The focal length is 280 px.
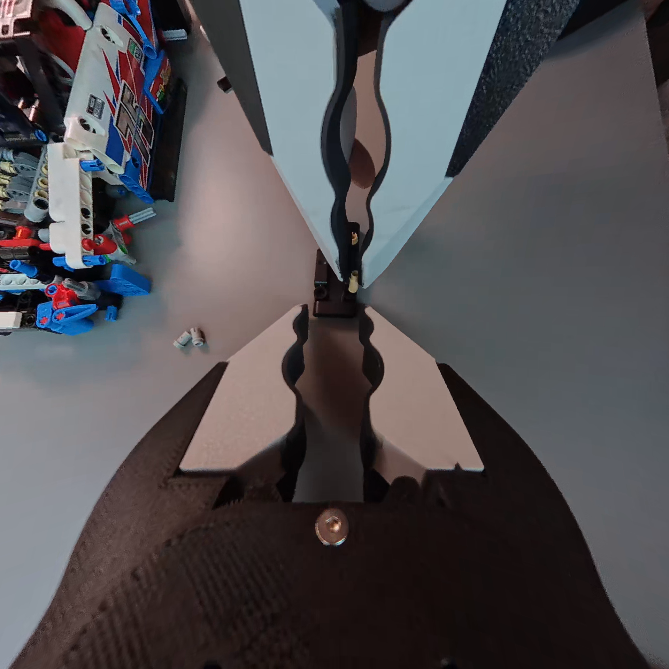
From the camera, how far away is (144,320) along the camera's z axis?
0.537 ft

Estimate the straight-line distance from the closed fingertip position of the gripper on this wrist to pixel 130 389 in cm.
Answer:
12.0

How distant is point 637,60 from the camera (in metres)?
0.18

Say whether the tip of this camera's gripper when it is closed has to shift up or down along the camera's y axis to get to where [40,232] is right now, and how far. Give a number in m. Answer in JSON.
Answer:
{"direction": "up", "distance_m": 0.040}

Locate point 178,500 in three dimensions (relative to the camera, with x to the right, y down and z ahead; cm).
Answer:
(-3.2, 3.4, 5.7)

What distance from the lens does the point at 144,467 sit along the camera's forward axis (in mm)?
63

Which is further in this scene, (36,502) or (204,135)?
(204,135)

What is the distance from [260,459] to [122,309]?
0.15 metres

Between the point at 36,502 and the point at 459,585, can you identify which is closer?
the point at 459,585

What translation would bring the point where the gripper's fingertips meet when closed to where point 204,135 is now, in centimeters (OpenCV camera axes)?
(-9.0, -12.4, 4.2)

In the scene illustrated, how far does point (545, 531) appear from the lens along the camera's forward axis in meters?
0.05

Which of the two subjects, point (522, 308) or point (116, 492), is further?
point (522, 308)

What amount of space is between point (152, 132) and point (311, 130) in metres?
0.16

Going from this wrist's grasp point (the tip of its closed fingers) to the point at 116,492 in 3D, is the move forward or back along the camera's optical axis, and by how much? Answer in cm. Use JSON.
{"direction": "back", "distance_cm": 9.4}

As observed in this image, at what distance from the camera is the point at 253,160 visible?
18.6 cm

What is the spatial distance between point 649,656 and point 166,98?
382 millimetres

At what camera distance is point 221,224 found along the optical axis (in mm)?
176

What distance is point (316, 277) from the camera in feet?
0.51

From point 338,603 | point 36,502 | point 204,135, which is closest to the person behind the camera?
point 338,603

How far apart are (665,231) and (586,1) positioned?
0.530 ft

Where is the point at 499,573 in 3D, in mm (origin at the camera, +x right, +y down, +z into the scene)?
(26, 38, 45)

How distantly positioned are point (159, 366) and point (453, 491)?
6.19 inches

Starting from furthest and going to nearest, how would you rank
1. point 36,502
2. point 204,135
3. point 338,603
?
1. point 204,135
2. point 36,502
3. point 338,603

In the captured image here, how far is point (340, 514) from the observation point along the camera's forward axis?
52mm

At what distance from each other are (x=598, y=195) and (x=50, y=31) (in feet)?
1.04

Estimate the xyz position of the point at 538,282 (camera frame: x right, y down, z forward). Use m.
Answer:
(0.112, -0.029, 0.154)

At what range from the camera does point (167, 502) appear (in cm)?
5.7
